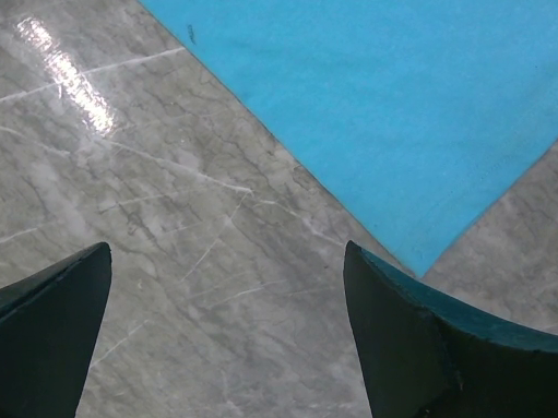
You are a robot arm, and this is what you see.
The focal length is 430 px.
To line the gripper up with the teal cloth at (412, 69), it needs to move 3.7 inches to the right.
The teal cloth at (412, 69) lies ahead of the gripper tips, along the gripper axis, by 4.6 inches.
